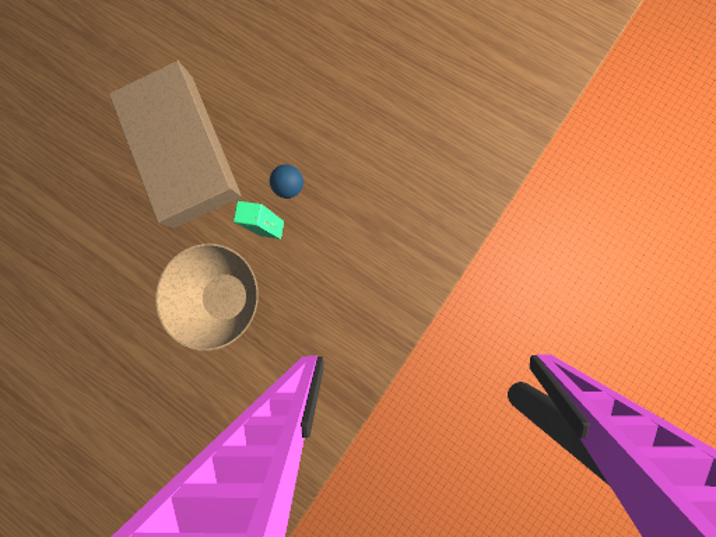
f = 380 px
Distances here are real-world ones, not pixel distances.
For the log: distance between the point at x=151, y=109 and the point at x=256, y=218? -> approx. 19.4 cm
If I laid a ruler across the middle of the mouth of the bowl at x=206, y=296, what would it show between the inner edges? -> approx. 10.0 cm
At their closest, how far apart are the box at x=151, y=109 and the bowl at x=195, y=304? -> approx. 4.9 cm
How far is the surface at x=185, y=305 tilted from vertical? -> approx. 36 deg
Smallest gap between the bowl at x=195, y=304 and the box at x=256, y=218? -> approx. 2.4 cm
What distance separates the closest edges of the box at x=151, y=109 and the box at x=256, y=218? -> approx. 3.6 cm
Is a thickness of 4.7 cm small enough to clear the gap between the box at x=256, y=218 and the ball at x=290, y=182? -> no
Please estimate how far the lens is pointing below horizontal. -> approx. 83 deg
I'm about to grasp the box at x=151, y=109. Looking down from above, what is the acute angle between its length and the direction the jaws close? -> approx. 67 deg
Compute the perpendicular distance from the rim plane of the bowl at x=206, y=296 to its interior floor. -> approx. 3.9 cm
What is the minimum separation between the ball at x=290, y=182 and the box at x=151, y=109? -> approx. 3.9 cm
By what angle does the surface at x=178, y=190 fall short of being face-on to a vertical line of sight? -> approx. 0 deg
